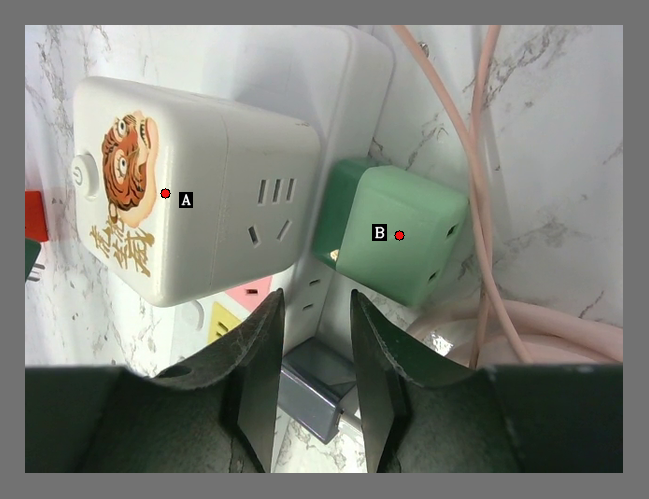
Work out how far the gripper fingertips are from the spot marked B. 1.9 inches, roughly.
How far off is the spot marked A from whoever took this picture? I'd say 3.5 inches.
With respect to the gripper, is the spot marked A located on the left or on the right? Left for the spot marked A.
